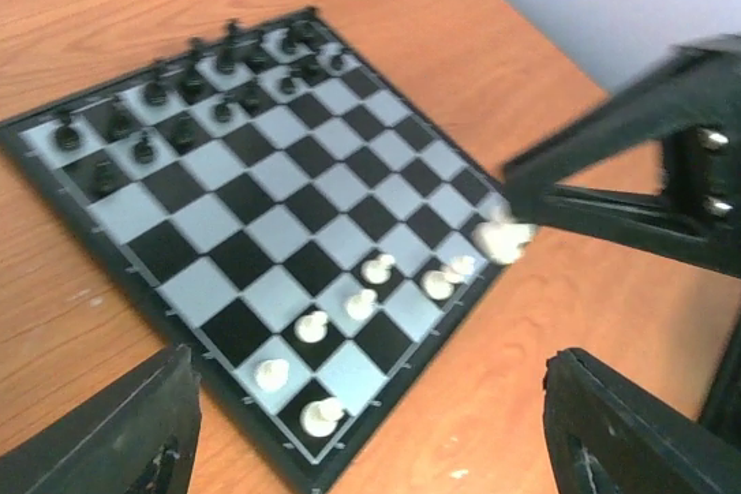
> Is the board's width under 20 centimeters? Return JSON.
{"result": false}
